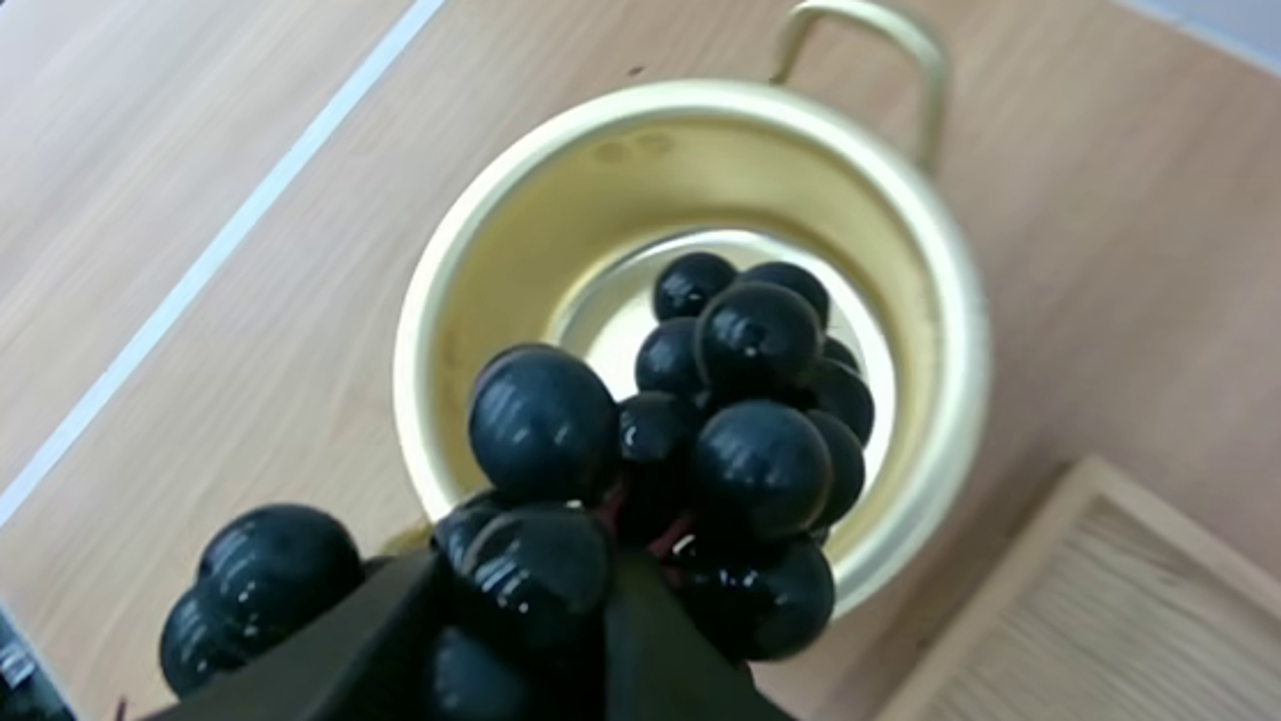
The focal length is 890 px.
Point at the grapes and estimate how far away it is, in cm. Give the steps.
Pixel: (726, 439)
Edge pixels: (746, 534), (778, 404)
Span in pixels = √((778 − 746)² + (534 − 404)²) = 134 px
Real span ≈ 1.8 cm
Distance from the camera = focal length × real span ÷ span in pixels = 890 × 1.8 ÷ 134 = 12.0 cm
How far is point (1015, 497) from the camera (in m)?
0.279
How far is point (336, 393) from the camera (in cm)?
35.0
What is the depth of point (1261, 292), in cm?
27.7
